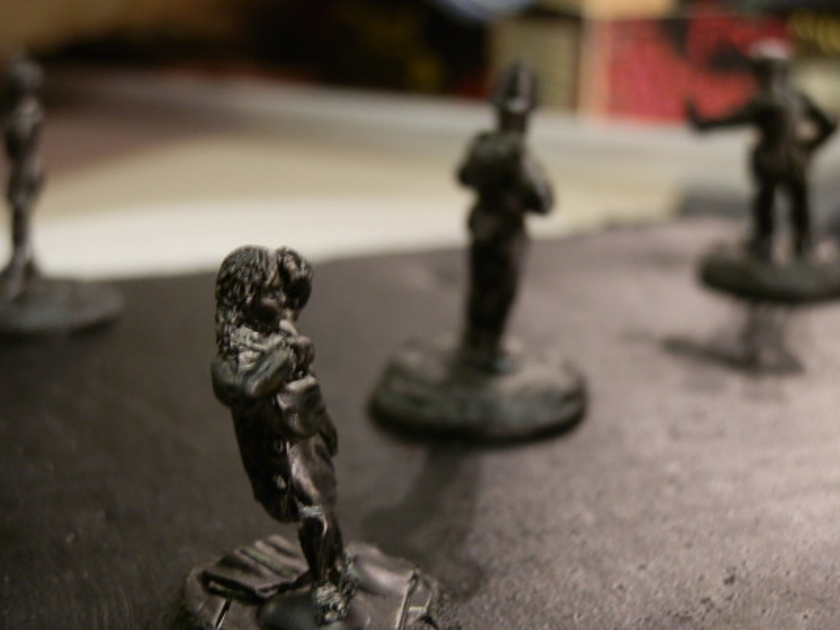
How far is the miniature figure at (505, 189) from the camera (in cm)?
16.5
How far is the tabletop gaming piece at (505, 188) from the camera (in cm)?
16.5
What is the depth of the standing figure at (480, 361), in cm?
16.5
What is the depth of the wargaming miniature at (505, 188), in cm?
16.5
